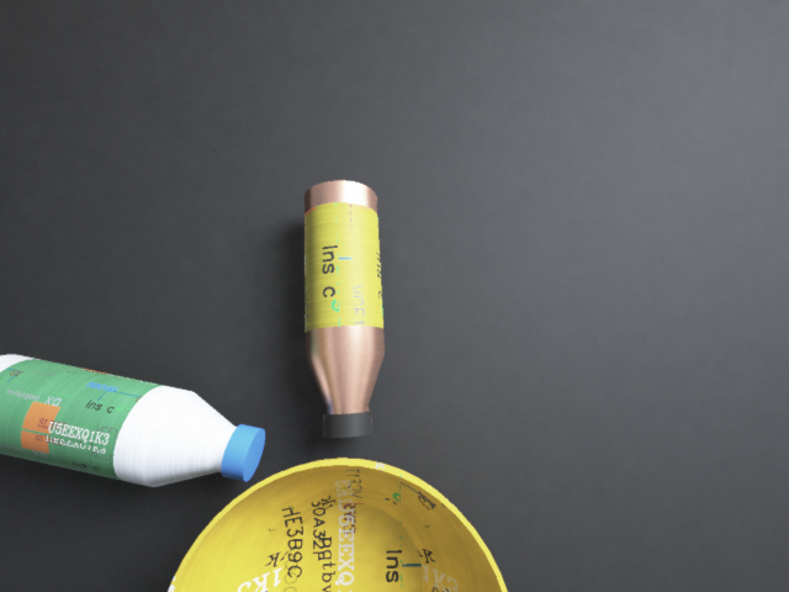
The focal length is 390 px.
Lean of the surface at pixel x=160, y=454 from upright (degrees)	63
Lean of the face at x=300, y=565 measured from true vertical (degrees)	90
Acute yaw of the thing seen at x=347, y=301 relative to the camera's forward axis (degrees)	4
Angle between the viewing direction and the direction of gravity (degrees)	13
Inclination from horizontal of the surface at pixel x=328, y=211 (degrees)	12
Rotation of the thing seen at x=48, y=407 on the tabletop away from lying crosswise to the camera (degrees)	11
